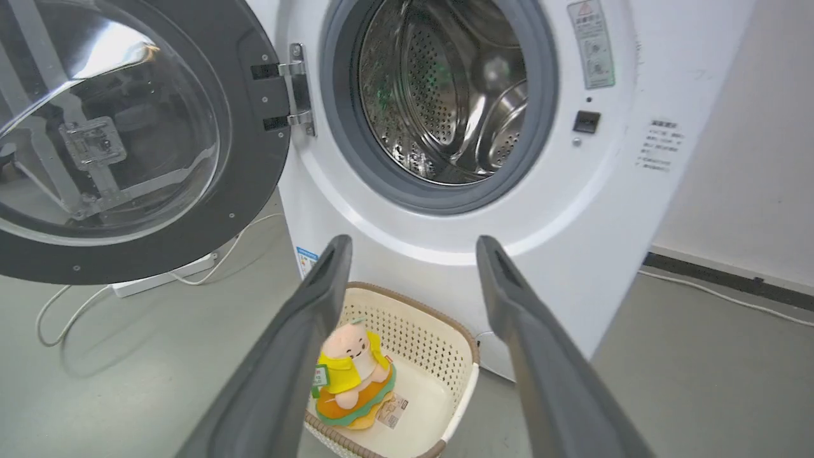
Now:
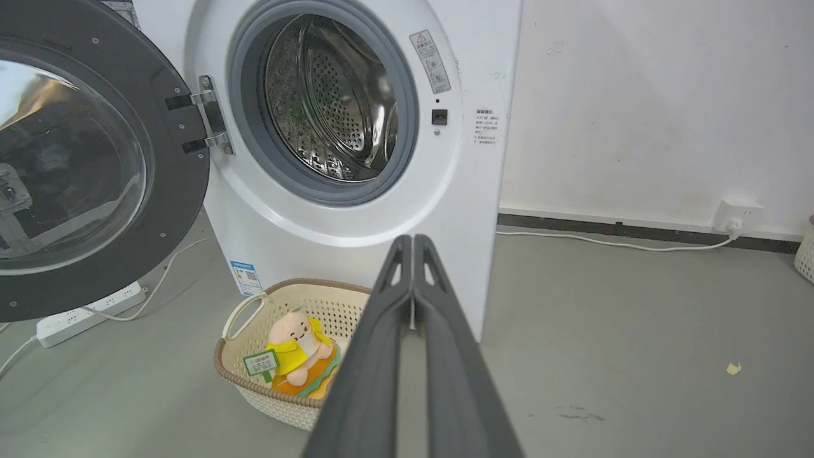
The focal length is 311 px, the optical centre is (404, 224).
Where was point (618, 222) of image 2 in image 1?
[758, 278]
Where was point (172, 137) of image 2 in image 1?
[253, 110]
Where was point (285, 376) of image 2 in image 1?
[333, 396]
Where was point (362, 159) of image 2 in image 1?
[448, 155]
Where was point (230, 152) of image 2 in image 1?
[312, 134]
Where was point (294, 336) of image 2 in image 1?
[350, 353]
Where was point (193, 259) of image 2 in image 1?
[262, 232]
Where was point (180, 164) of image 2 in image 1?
[258, 141]
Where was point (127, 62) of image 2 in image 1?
[215, 20]
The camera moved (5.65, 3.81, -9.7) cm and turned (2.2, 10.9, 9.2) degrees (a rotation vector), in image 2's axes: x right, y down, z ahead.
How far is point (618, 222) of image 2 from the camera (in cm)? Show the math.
In image 1: (758, 278)
Lens distortion: too large to triangulate
Depth ≈ 96.2 cm
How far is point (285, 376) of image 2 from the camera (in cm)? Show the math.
In image 1: (333, 396)
Lens distortion: small
Without the rotation = (333, 396) rotated by (-2.2, -10.9, -9.2) degrees = (298, 437)
Shift in y = 437 - 376 = 61 px
Pixels from centre = 437 - 224 = 213 px
Depth = (focal length × move down - pixels from centre × move ahead) / shift = (311 × 3.81 - 213 × (-9.7)) / 61 = (1184.91 - (-2066.1)) / 61 = 3251.01 / 61 = 53.3 cm
